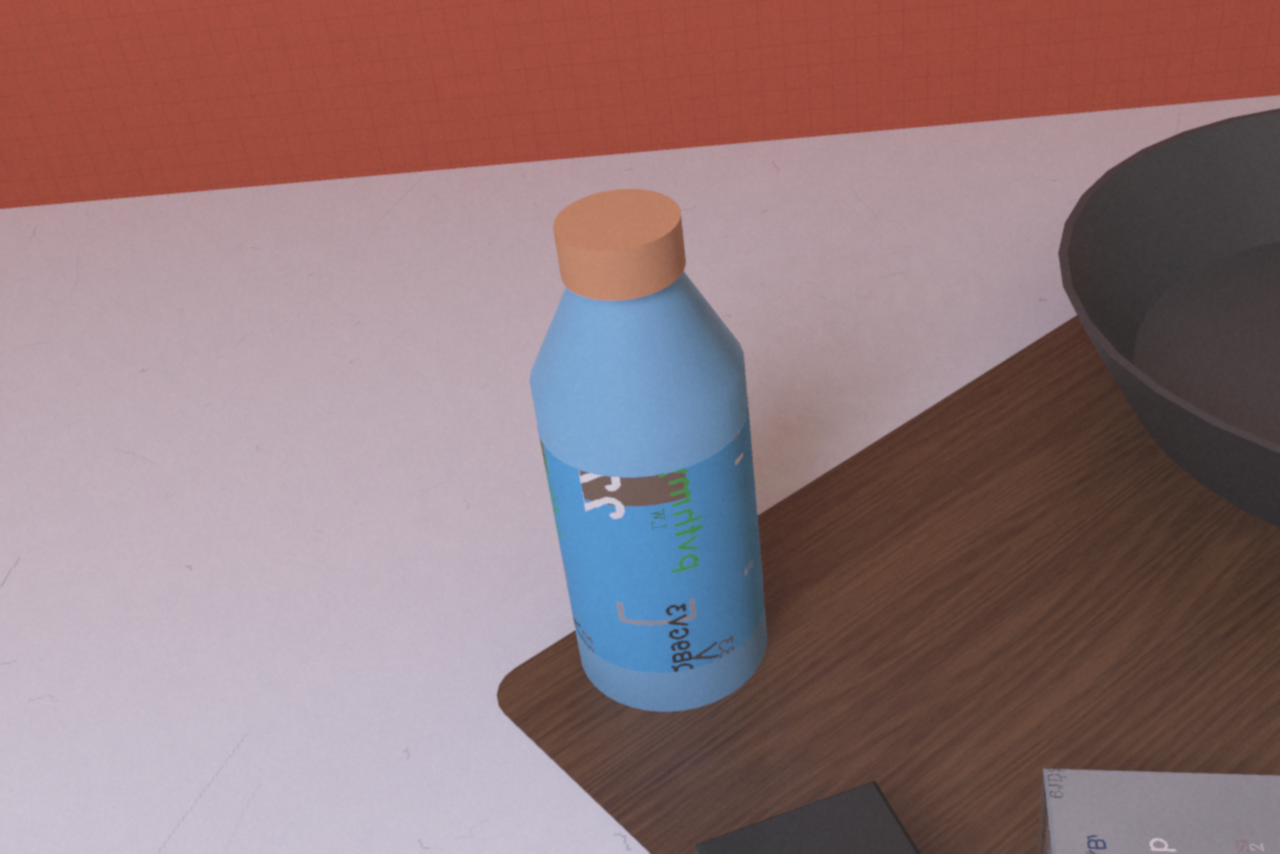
> Does the bottle at 649,461 lie beyond 0.83 m of the camera?
No
> Point 884,685 is how far from the camera? Tell me briefly.
Close to 0.399 m.
> Distance of point 458,124 from the lens? Tell me briefly.
About 0.888 m from the camera.
